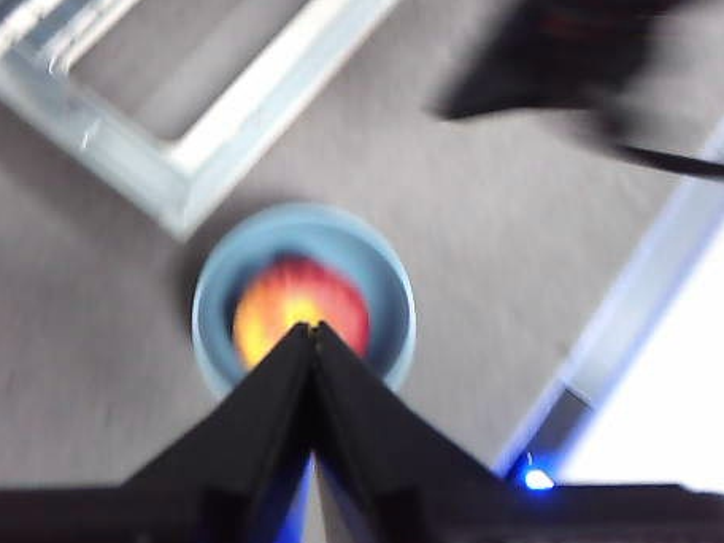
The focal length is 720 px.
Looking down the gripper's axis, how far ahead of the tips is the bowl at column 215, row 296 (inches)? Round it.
10 in
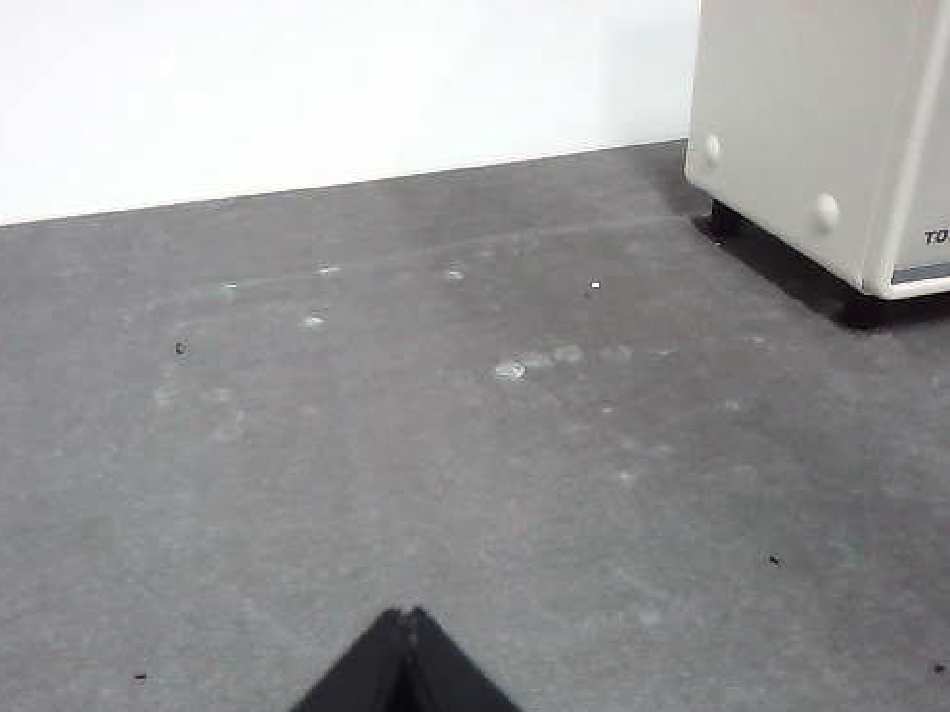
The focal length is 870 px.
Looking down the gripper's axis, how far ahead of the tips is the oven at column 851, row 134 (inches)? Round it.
12 in
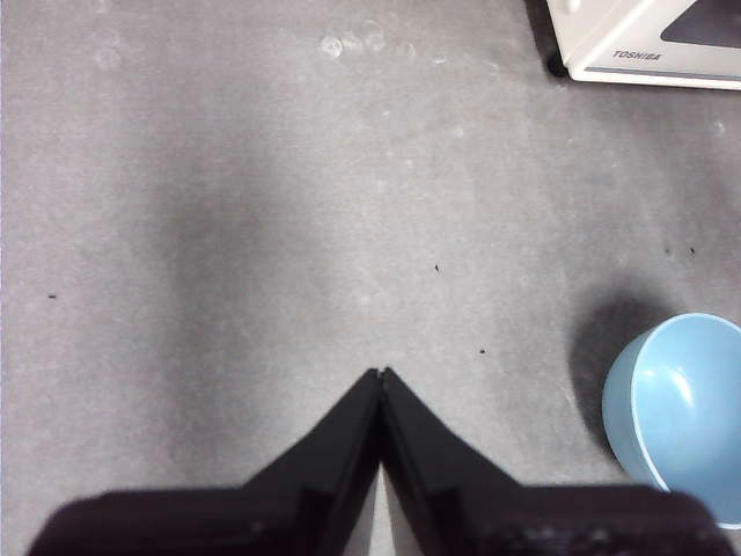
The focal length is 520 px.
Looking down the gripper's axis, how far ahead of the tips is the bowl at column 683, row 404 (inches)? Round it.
8 in
